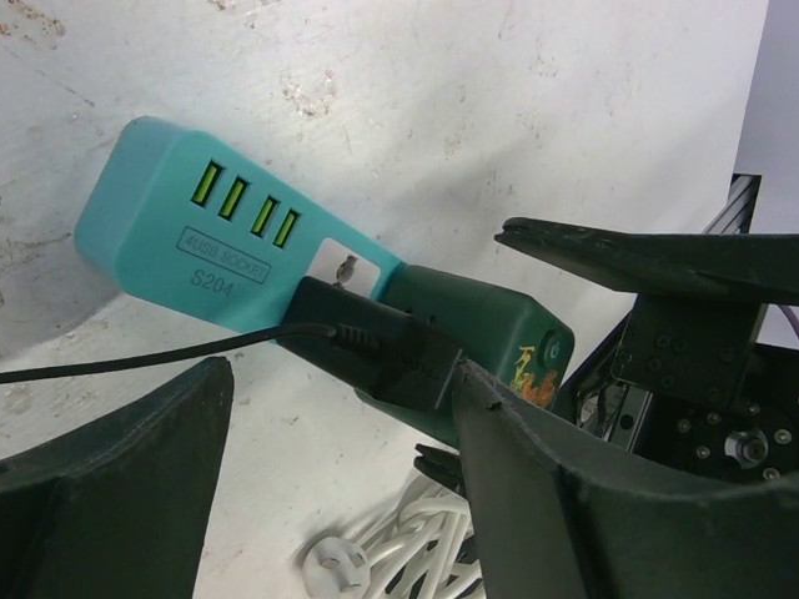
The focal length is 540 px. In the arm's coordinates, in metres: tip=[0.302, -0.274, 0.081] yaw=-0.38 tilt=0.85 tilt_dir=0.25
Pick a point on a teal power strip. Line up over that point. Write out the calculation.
Teal power strip: at (197, 231)
Where the gripper would land: (261, 320)
Gap right in the picture ≈ -0.019 m
Gap up in the picture ≈ 0.033 m
Picture right, in the arm's axes = (cos(yaw), sin(yaw)) = (cos(-0.38), sin(-0.38)) = (0.929, -0.371)
Picture up, in the arm's axes = (-sin(yaw), cos(yaw)) = (0.371, 0.929)
Move = gap right × picture right + gap up × picture up = -0.019 × (0.929, -0.371) + 0.033 × (0.371, 0.929) = (-0.005, 0.038) m
Goal = tip + move = (0.302, -0.274) + (-0.005, 0.038) = (0.297, -0.236) m
Distance to move = √((-0.005)² + 0.038²) = 0.038 m
Lined up before moving (within 0.02 m)? 0.038 ≥ 0.02, so no
